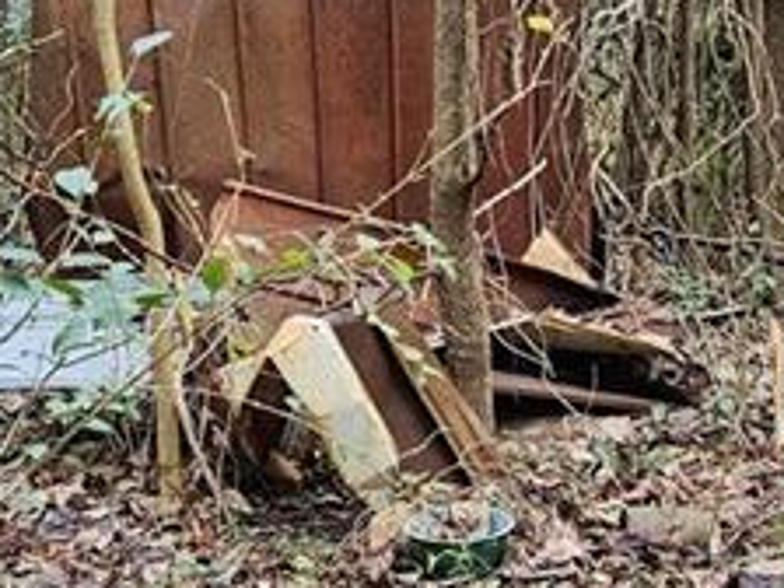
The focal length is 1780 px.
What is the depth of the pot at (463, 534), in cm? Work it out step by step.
Edges: (396, 545), (515, 531)
Actual size ≈ 28.1 cm
Size in pixels = √((515 − 396)² + (545 − 531)²) = 120 px
Depth = focal length × actual size ÷ size in pixels = 1780 × 28.1 ÷ 120 = 416.8 cm
